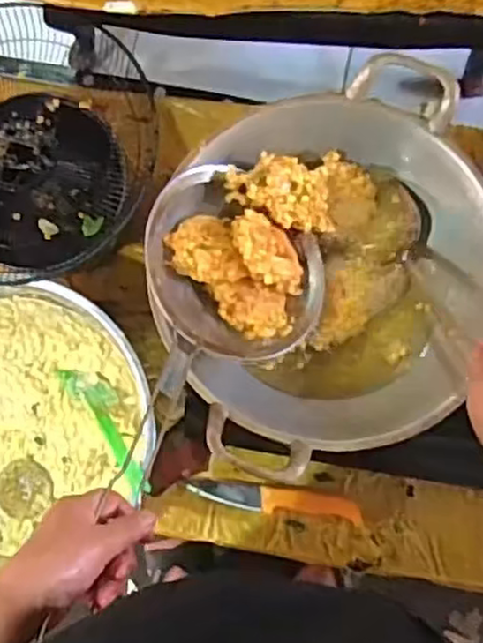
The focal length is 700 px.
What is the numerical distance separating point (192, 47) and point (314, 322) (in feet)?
2.370

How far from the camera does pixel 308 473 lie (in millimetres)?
948

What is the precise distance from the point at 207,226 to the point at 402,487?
0.447 m

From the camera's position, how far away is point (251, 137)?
2.580ft

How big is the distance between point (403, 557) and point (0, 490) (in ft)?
1.739

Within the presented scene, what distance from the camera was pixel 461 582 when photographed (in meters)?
0.917

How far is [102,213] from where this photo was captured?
0.854 m

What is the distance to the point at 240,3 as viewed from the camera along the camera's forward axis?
77.5 cm

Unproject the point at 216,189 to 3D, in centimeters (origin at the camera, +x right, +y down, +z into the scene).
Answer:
(-3.1, -14.8, 78.2)

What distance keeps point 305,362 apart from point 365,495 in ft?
0.820

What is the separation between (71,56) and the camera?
4.146ft

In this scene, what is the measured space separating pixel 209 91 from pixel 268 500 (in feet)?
2.570

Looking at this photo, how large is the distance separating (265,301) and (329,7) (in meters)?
0.333

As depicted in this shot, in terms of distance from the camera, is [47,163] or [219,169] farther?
[47,163]

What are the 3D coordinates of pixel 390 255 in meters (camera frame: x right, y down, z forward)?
(0.162, -0.075, 0.811)

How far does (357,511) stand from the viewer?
0.951m

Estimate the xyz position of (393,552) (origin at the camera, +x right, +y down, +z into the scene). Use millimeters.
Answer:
(193, 302, 950)

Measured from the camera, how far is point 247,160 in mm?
801

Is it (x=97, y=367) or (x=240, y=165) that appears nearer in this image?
(x=240, y=165)

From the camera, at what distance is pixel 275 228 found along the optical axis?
0.769 metres
